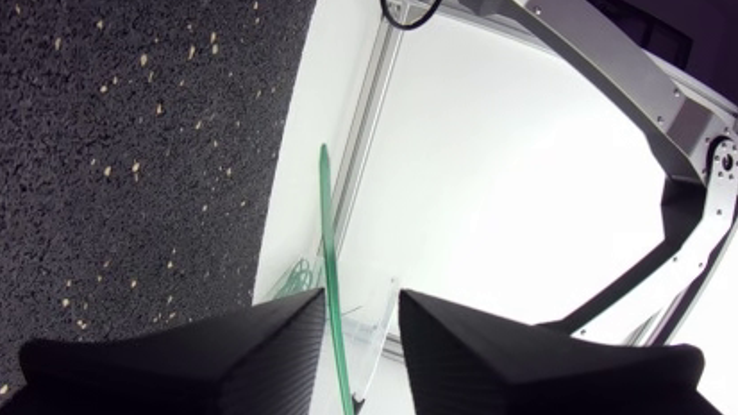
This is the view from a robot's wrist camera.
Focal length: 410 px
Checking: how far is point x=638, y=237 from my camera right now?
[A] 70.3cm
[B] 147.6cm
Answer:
[A]
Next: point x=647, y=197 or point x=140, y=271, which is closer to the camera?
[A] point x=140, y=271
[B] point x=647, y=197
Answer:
[A]
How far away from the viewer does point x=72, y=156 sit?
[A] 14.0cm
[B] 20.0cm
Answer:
[A]
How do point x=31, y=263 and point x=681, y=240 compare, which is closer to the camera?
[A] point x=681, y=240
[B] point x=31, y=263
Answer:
[B]
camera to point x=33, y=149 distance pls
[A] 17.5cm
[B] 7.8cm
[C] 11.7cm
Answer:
[C]
